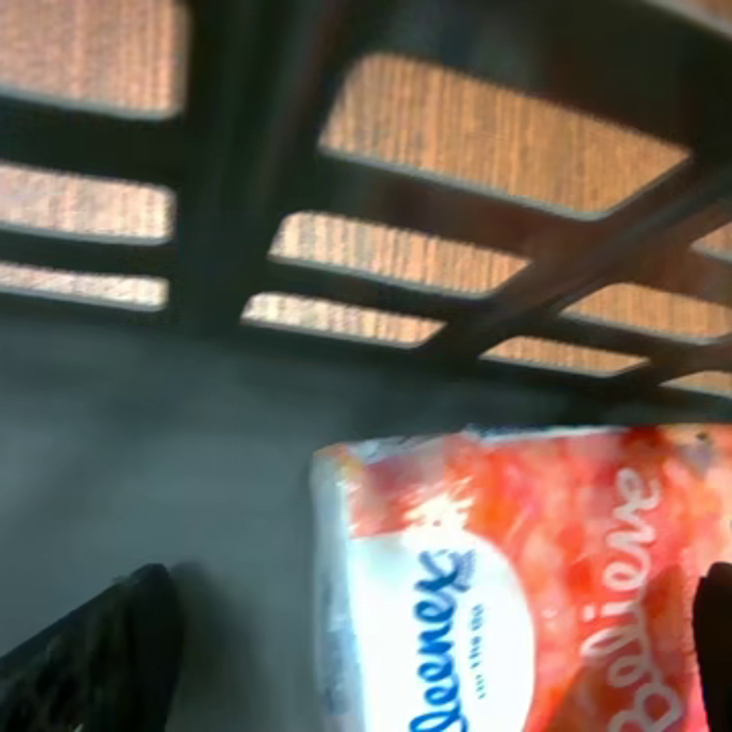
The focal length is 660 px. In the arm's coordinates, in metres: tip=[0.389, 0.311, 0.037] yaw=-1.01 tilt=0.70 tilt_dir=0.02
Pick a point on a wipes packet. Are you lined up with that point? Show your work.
Wipes packet: pixel (517, 545)
Spot straight below the gripper: (439, 600)
Error right in the image: about 0.008 m
Error up in the image: about 0.008 m
Image right, in the arm's axes = (cos(yaw), sin(yaw)) = (cos(-1.01), sin(-1.01)) = (0.532, -0.847)
Image up, in the arm's axes = (-sin(yaw), cos(yaw)) = (0.847, 0.532)
Move = error right * image right + error up * image up = 0.008 * (0.532, -0.847) + 0.008 * (0.847, 0.532) = (0.011, -0.003) m
New position = tip + move = (0.389, 0.311) + (0.011, -0.003) = (0.400, 0.308) m
Length of the move = sqrt(0.011^2 + (-0.003)^2) = 0.011 m
Lined up (within 0.02 m)? 0.011 < 0.02, so yes
